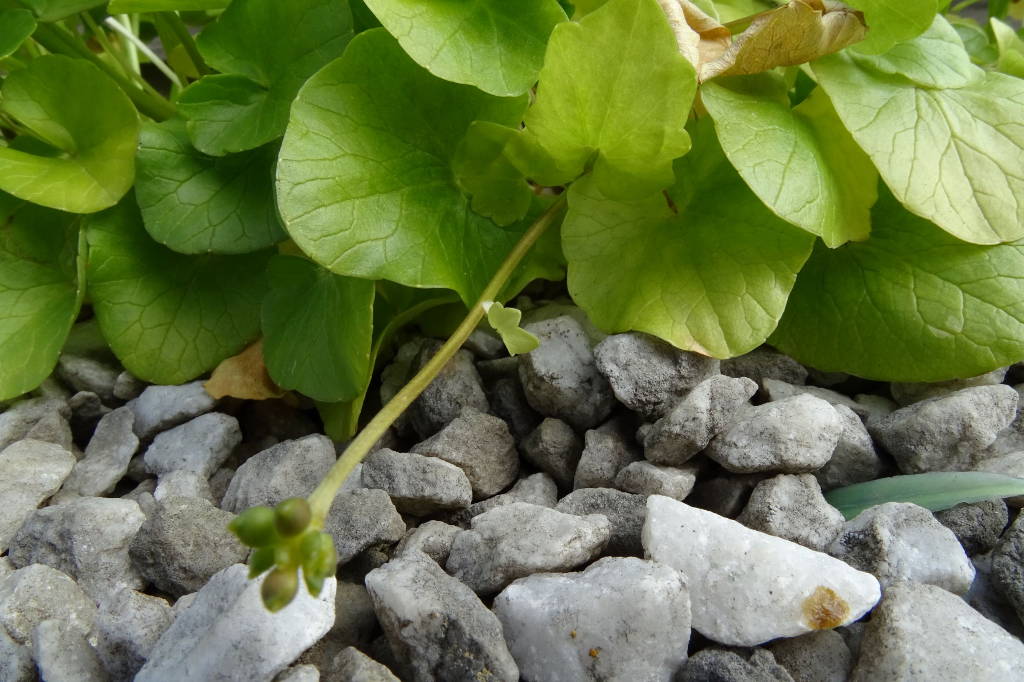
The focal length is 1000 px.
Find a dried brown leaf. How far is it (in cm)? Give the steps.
Pixel: (244, 377)
Opposite edges: (204, 384), (269, 375)
Span in pixels = sqrt((269 - 204)**2 + (384 - 375)**2) = 66 px
Actual span ~ 1.1 cm
Distance from the camera = focal length * actual span / span in pixels = 1000 * 1.1 / 66 = 16.7 cm
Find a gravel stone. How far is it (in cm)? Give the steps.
Pixel: (752, 576)
Opposite edges: (643, 535), (858, 617)
Span in pixels = sqrt((858 - 643)**2 + (617 - 535)**2) = 230 px
Actual span ~ 2.8 cm
Distance from the camera = focal length * actual span / span in pixels = 1000 * 2.8 / 230 = 12.2 cm
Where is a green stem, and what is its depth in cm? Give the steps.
Pixel: (426, 373)
Opposite edges: (312, 523), (564, 194)
Span in pixels = sqrt((564 - 312)**2 + (523 - 194)**2) = 414 px
Actual span ~ 5.4 cm
Distance from the camera = focal length * actual span / span in pixels = 1000 * 5.4 / 414 = 13.0 cm
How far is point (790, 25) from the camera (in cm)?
13.9
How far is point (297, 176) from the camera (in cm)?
14.3
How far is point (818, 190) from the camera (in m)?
0.145
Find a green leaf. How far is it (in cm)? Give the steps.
Pixel: (388, 172)
Opposite edges: (337, 62), (468, 301)
Span in pixels = sqrt((468 - 337)**2 + (301 - 62)**2) = 273 px
Actual span ~ 4.2 cm
Distance from the camera = focal length * actual span / span in pixels = 1000 * 4.2 / 273 = 15.4 cm
